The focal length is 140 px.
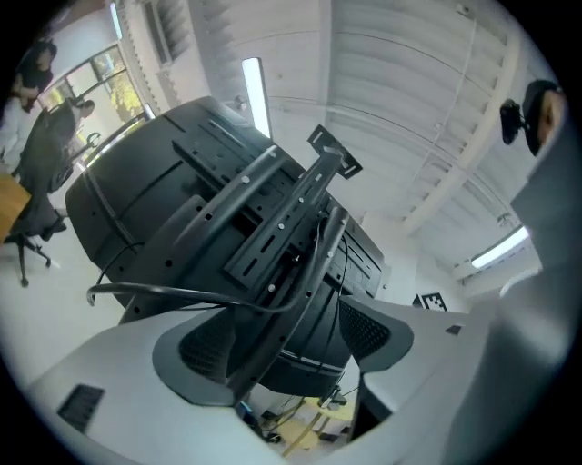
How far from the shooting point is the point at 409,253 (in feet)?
5.16

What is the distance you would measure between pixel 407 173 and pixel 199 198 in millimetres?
1931

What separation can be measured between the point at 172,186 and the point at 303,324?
0.52m

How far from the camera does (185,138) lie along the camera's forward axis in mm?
244

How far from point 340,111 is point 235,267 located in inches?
58.46

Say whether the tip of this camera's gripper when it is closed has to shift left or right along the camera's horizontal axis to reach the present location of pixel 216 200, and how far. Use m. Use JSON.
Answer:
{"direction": "left", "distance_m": 0.128}

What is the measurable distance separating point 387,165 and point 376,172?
170mm

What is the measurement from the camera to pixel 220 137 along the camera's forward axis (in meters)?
0.28

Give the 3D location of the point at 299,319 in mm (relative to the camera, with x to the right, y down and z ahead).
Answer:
(19, 162, 222)

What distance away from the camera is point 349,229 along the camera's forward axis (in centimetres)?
54.5

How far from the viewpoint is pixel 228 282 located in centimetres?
27.5

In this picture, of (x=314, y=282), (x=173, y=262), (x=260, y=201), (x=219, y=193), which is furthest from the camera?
(x=260, y=201)

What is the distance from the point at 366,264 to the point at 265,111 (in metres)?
1.62

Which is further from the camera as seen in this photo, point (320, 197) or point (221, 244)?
point (320, 197)

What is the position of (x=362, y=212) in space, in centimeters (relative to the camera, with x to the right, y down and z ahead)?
(121.0, -29.7, 210.0)

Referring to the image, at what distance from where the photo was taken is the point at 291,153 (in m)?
1.90

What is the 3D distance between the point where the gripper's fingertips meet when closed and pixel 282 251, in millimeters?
180

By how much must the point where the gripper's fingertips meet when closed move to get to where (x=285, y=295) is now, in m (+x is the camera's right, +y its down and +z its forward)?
(-0.014, 0.071, 0.135)

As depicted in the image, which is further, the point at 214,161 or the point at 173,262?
the point at 214,161

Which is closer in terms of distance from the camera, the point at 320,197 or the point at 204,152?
the point at 204,152

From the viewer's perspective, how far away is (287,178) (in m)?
0.46

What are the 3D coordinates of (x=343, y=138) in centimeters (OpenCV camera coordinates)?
(63.4, -107.4, 137.2)

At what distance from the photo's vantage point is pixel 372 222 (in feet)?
6.30

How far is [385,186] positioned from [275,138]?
1677 mm

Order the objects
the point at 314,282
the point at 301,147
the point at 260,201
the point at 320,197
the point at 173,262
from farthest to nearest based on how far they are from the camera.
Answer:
the point at 301,147
the point at 320,197
the point at 260,201
the point at 314,282
the point at 173,262

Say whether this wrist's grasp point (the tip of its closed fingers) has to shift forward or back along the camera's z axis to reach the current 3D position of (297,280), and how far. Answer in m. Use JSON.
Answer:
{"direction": "forward", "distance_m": 0.145}

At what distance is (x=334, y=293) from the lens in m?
0.43
